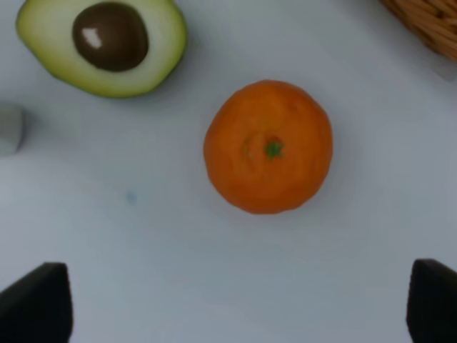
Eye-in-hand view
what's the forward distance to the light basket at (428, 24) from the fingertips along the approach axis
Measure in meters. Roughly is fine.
About 0.14 m.

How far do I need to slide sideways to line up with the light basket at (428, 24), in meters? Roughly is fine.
That's 0.10 m right.

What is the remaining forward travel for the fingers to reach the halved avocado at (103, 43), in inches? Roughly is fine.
5 in.

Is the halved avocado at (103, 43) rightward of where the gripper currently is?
No.

